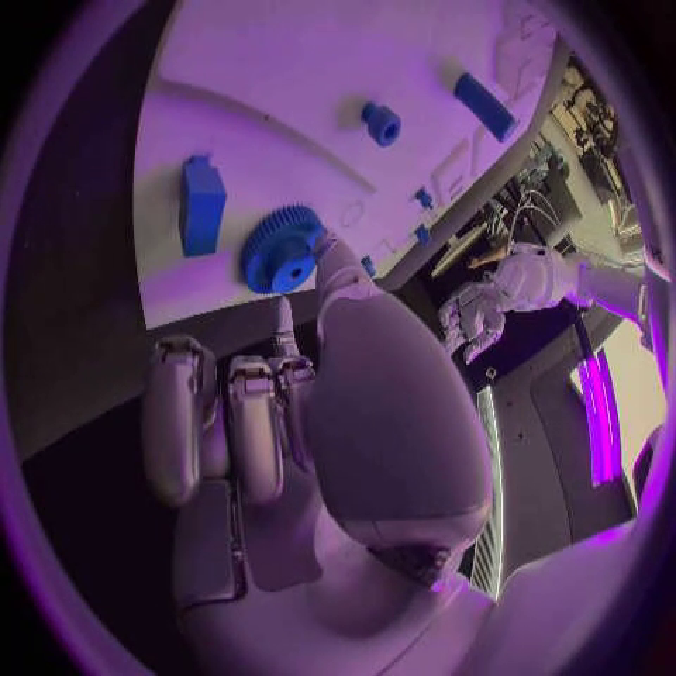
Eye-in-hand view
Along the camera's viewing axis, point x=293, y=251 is 10.4 cm out.
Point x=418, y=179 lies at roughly 15.2 cm from the camera.
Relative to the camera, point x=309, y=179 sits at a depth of 9.1 cm.
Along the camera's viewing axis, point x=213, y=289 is 11.1 cm out.
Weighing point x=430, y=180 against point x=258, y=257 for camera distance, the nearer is point x=258, y=257.
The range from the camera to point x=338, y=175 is 10.0 cm.
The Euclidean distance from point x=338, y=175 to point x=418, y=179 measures 10.8 cm.
